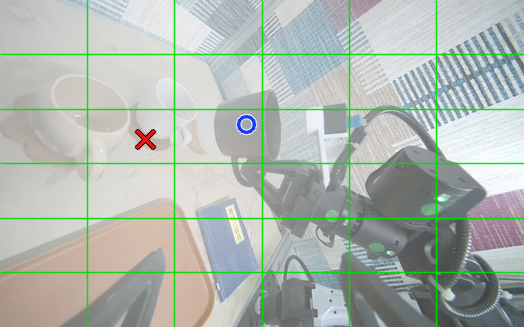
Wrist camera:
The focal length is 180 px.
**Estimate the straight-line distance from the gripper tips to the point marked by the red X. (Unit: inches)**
14.6 in

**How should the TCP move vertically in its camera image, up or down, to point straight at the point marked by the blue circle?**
Up

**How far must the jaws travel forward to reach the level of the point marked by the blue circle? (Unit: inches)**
6.0 in

